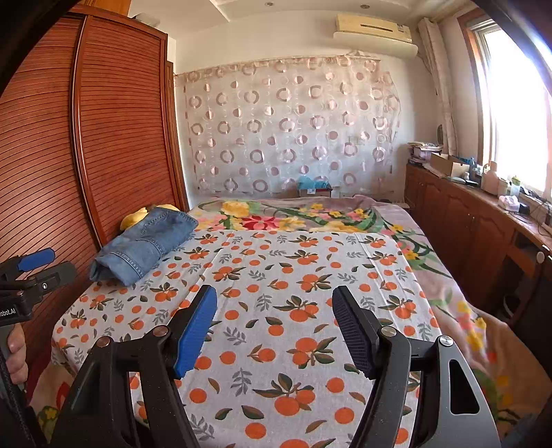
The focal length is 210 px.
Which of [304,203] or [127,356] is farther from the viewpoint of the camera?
[304,203]

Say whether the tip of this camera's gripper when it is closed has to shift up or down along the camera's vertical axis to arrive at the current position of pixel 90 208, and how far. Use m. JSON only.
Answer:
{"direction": "up", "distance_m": 0.150}

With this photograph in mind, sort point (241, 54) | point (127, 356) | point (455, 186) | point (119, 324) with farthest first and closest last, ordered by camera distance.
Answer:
point (241, 54) > point (455, 186) > point (119, 324) > point (127, 356)

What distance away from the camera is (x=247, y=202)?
1486 mm

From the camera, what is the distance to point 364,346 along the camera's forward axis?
0.244ft

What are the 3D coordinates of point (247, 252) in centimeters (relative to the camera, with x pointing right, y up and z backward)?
(-6.4, -4.2, -49.9)

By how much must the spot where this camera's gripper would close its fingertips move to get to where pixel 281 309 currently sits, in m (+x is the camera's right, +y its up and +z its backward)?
(0.008, -0.088, -0.214)

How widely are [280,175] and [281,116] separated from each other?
0.594m

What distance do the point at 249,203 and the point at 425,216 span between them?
1.455 m

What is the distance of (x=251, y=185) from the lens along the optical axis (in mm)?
2174

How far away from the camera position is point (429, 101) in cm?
145.1

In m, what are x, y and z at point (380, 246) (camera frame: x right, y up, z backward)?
(0.253, -0.029, -0.482)

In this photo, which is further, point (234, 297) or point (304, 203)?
point (304, 203)

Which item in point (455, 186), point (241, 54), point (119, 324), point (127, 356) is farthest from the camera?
point (241, 54)

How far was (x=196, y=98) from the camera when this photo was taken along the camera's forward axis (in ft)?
5.870

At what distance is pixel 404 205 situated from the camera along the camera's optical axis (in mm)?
1829

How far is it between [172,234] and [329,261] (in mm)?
374

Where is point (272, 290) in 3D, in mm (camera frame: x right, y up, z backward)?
(-6, -101, -385)

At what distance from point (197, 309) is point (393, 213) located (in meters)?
1.408

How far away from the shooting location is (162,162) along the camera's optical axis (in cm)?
116.1

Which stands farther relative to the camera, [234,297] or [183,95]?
[183,95]

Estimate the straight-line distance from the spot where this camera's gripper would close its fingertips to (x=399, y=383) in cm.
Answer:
9.1

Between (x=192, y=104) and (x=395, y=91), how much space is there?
203.5cm

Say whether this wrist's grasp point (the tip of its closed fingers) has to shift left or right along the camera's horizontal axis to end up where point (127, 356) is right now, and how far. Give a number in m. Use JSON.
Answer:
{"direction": "left", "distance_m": 0.060}

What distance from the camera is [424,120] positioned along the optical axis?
157.0cm

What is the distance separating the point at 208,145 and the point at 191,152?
0.717 ft

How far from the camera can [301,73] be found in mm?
1583
